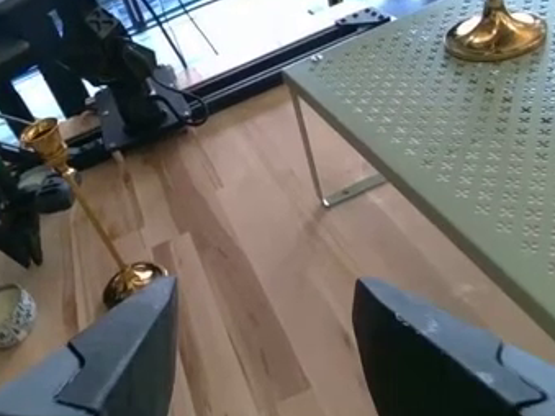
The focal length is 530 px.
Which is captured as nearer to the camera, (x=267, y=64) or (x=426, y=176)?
(x=426, y=176)

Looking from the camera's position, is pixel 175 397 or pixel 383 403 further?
pixel 175 397

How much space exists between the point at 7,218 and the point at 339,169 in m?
0.35

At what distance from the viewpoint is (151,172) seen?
675 millimetres

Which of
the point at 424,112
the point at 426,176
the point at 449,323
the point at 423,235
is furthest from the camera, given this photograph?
the point at 423,235

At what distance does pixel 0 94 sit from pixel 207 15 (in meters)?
2.61

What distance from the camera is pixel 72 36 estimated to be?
62.9 cm

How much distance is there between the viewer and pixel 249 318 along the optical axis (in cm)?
45.9

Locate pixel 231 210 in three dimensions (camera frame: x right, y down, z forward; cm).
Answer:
(-5.1, 0.3, 57.7)

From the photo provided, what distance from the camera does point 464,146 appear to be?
0.32 metres

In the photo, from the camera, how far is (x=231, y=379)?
41.6 centimetres

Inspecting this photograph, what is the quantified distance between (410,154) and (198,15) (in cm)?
349.9

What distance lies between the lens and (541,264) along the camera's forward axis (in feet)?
0.81

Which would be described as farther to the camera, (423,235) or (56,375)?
(423,235)

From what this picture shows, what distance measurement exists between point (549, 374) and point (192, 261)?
47.7 cm

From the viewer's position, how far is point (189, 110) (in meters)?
0.73

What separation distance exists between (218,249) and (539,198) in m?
0.32

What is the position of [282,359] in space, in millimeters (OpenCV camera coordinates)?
(3, 119, 420)

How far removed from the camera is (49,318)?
0.52m

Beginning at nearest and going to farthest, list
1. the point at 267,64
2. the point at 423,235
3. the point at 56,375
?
the point at 56,375
the point at 423,235
the point at 267,64

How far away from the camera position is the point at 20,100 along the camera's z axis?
3.820ft

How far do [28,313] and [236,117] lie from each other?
371 mm

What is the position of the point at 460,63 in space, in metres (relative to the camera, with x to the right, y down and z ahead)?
(0.129, -0.103, 0.389)
